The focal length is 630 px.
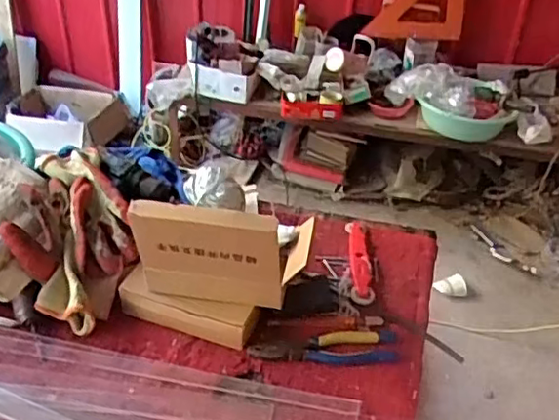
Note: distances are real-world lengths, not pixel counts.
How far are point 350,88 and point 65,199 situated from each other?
77.00 inches

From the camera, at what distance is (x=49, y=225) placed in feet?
2.951

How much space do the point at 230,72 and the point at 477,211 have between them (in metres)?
1.210

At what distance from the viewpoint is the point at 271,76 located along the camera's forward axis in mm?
2646

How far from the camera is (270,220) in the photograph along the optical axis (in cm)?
74.5

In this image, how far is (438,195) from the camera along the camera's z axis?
2.728 m

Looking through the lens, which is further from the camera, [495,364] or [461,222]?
[461,222]

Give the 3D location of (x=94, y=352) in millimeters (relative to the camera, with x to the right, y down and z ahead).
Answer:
(-245, 188, 834)

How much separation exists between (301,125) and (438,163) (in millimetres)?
684

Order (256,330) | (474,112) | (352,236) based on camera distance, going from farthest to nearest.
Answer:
(474,112), (352,236), (256,330)

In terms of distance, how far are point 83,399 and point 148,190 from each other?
0.365 meters

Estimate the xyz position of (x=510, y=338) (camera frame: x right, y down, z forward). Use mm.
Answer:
(747, 414, 2010)

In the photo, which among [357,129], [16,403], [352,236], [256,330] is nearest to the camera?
[16,403]

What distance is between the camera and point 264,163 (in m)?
2.804

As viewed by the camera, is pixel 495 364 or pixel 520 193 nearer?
pixel 495 364

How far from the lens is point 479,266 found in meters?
2.329

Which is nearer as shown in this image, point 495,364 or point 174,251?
point 174,251

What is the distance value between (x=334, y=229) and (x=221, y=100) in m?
1.712

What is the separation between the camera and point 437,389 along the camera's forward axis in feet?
6.006

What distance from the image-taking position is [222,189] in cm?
100.3

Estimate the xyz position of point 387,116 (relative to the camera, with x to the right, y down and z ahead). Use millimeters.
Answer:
(443, -381, 2554)

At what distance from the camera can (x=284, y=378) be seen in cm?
80.4

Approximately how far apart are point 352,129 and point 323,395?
191.1 centimetres
